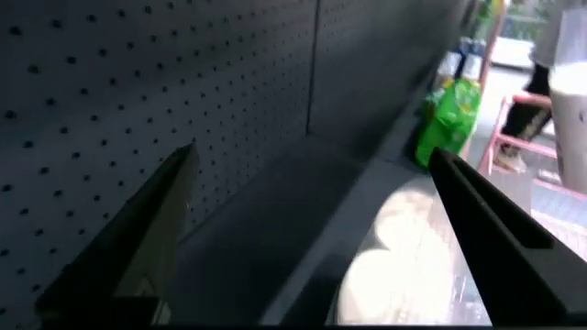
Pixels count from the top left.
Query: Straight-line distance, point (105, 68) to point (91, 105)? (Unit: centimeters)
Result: 3.4 centimeters.
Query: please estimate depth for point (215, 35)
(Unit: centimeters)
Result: 33.9 centimeters.
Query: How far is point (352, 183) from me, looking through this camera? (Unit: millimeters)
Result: 525 millimeters.
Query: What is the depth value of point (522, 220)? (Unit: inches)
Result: 3.5 inches.
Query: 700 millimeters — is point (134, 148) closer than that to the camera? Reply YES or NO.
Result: YES.
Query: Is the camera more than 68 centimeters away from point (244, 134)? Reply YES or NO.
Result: NO.
